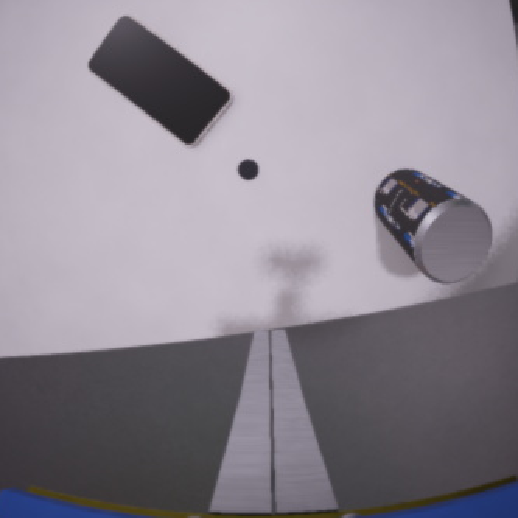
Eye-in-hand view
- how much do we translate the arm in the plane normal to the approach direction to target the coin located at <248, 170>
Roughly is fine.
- Left: 1 inch, up: 1 inch
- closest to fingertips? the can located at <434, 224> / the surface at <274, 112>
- The can located at <434, 224>
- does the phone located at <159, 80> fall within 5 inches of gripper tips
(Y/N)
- N
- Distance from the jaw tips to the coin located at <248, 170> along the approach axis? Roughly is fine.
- About 9 inches
